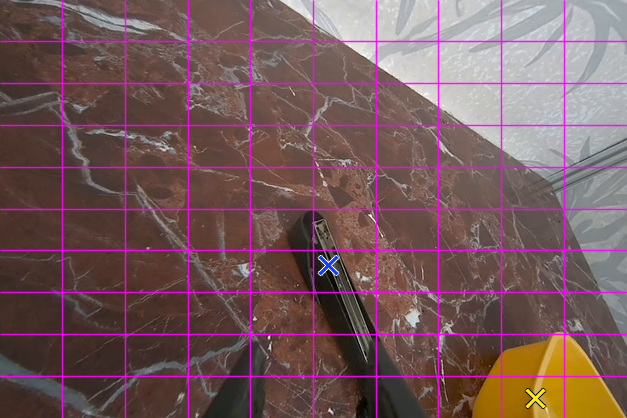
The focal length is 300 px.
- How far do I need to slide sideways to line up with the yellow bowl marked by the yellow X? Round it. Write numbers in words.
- seventeen centimetres to the right
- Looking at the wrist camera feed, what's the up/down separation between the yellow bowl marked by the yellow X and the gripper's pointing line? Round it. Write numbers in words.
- fifteen centimetres down
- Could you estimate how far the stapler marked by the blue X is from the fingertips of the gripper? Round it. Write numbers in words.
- fourteen centimetres
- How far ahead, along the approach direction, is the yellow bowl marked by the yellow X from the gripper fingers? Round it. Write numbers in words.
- seven centimetres
